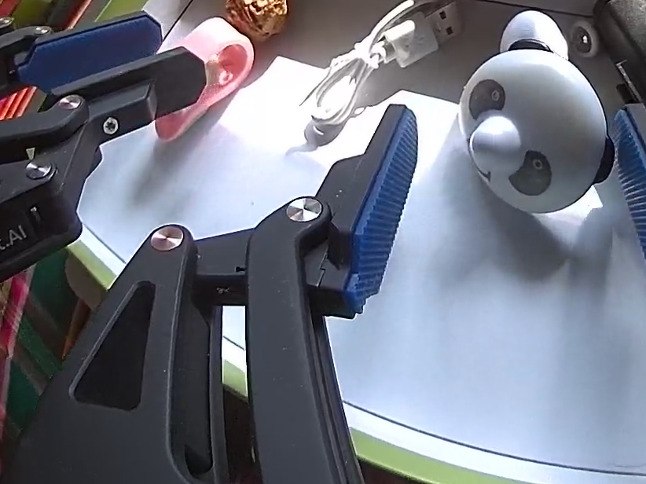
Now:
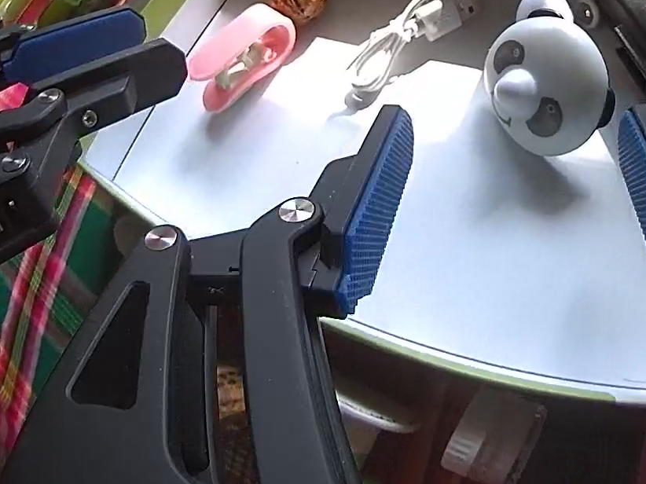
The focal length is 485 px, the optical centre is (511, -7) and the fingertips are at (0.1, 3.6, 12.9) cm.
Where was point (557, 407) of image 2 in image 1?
out of view
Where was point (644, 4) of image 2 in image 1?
out of view
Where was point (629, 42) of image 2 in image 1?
[633, 82]
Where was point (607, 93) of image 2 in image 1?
[604, 144]
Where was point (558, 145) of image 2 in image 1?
[547, 203]
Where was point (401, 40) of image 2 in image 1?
[368, 67]
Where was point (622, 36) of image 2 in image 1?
[625, 74]
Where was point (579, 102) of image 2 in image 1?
[571, 155]
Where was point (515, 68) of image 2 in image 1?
[494, 115]
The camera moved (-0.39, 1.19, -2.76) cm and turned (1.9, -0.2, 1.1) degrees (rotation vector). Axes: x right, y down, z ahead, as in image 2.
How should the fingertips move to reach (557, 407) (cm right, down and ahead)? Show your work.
In image 1: out of view, so can't triangulate
Depth ≈ 8.0 cm
Right of the camera ≈ 1.0 cm
Down from the camera ≈ 9.5 cm
From the fingertips = (right, down, depth) - fingertips = (1.0, 9.5, 8.0) - (0.1, 3.6, 12.9) = (0.9, 5.9, -4.9) cm
Between the fingers? no
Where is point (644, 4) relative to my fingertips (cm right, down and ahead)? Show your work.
In image 1: out of view, so can't triangulate
Depth ≈ 15.5 cm
Right of the camera ≈ 4.4 cm
Down from the camera ≈ 0.4 cm
From the fingertips = (right, down, depth) - fingertips = (4.4, 0.4, 15.5) - (0.1, 3.6, 12.9) = (4.3, -3.2, 2.6) cm
Between the fingers? no
